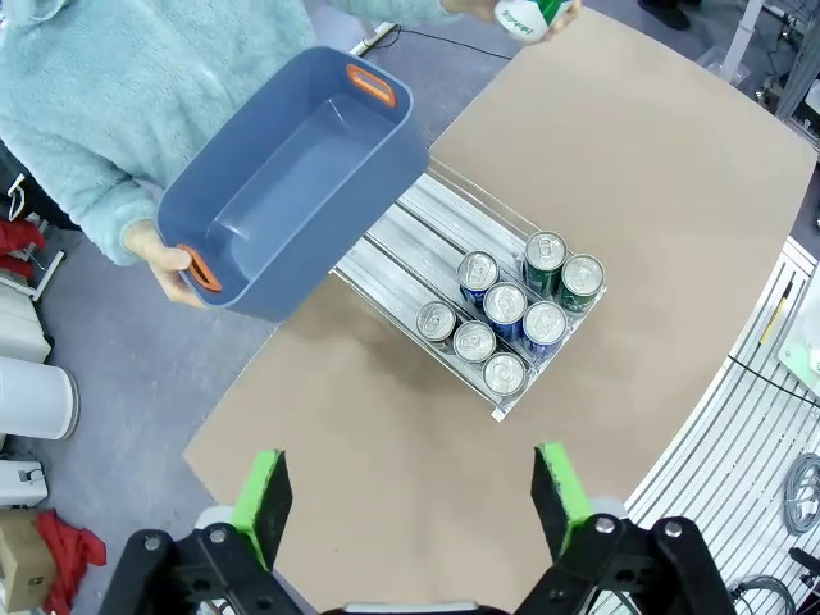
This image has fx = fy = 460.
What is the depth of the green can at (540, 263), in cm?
55.9
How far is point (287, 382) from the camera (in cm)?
73.1
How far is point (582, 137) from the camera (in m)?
0.703
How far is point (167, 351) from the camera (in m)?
1.857
